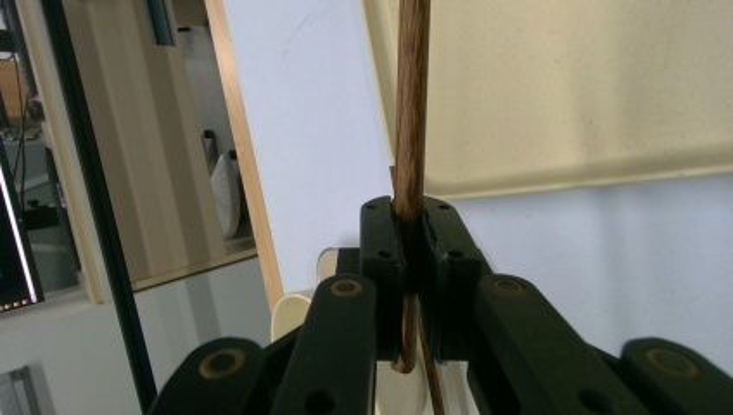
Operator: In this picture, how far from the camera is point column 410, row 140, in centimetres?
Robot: 8.0
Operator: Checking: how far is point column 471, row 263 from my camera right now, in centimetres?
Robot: 7.6
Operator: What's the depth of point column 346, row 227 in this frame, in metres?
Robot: 0.295
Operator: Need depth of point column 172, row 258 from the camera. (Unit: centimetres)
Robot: 126.2
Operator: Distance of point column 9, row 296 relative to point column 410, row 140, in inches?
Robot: 67.3
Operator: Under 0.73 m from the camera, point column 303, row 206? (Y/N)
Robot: Y
